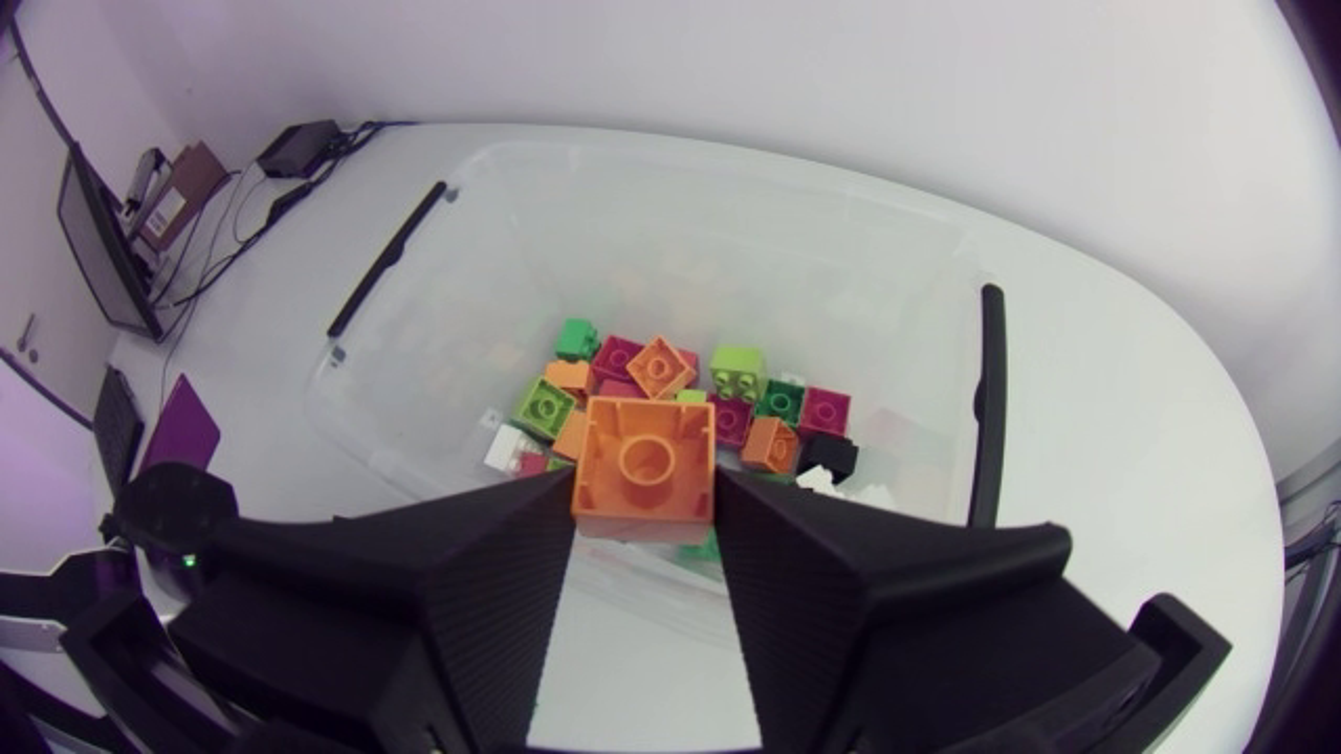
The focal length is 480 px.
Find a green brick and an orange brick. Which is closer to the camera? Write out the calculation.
Green brick: pixel (547, 405), depth ≈ 31.6 cm
Orange brick: pixel (644, 463), depth ≈ 13.6 cm
Compare the depths: 13.6 < 31.6
Closer: orange brick
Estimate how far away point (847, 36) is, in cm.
33.8
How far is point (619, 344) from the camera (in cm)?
35.2
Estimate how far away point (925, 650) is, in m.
0.042
